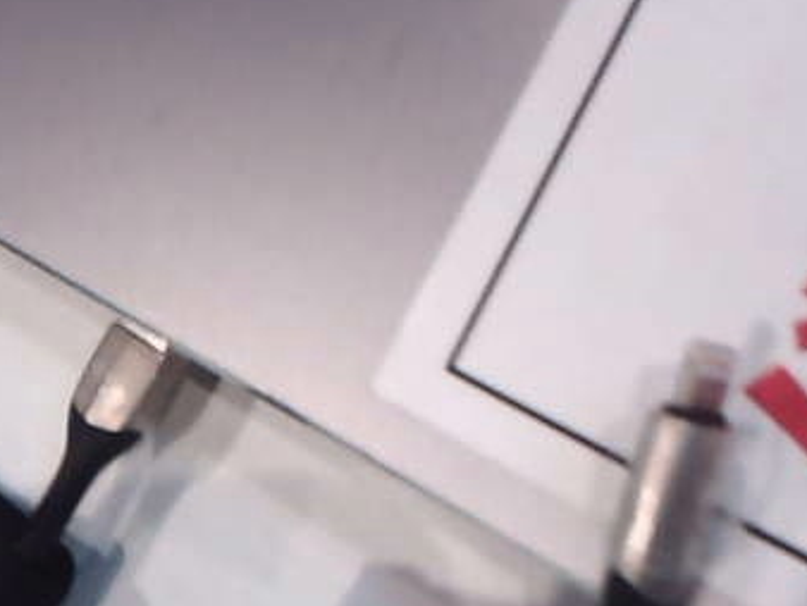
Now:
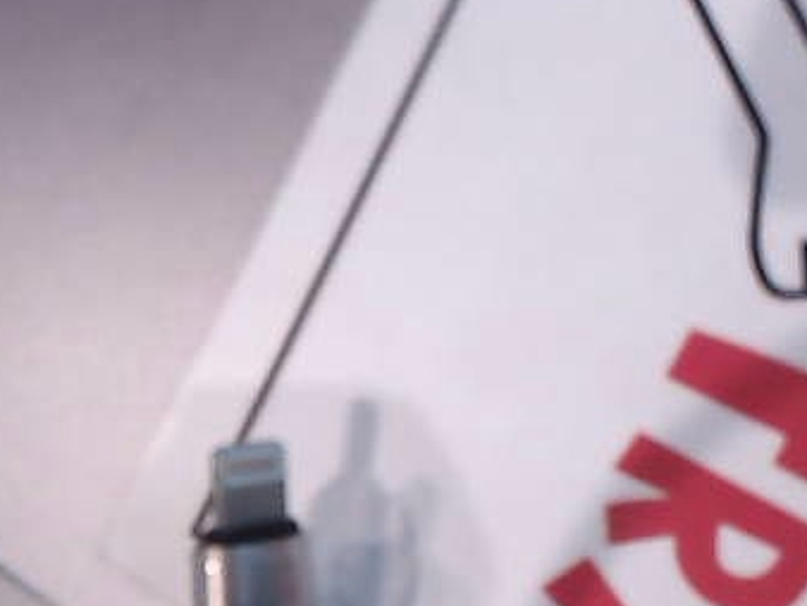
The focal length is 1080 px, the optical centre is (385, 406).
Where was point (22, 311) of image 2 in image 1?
[299, 211]
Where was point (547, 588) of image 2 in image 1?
[747, 389]
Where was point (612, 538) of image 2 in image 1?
[801, 347]
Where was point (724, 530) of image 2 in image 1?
out of view
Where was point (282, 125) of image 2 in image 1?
[518, 53]
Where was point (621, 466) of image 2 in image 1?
out of view
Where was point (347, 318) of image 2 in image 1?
[574, 197]
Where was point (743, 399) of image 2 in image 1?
out of view
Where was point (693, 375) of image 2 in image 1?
out of view
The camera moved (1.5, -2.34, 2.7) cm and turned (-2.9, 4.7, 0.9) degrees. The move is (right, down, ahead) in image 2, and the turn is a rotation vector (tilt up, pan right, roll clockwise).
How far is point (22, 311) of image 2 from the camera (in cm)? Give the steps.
Match in image 1: (299, 211)
Lens distortion: small
Without the rotation = (299, 211) rotated by (2.9, -4.7, -0.9) degrees = (204, 154)
Parallax in x = 204 - 22 = 182 px
Pixels from centre = 204 - 385 = -181 px
Depth = (focal length * move right - pixels from centre * move ahead) / parallax = (1080 * 1.5 - (-181) * 2.7) / 182 = (1620 - (-488.7)) / 182 = 2108.7 / 182 = 11.6 cm
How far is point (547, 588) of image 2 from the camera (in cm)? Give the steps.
Match in image 1: (747, 389)
Lens distortion: small
Without the rotation = (747, 389) rotated by (2.9, -4.7, -0.9) degrees = (651, 330)
Parallax in y = 330 - 588 = -258 px
Pixels from centre = 330 - 406 = -76 px
Depth = (focal length * move down - pixels from centre * move ahead) / parallax = (1080 * (-2.34) - (-76) * 2.7) / (-258) = (-2527.2 - (-205.2)) / (-258) = -2322 / (-258) = 9.0 cm
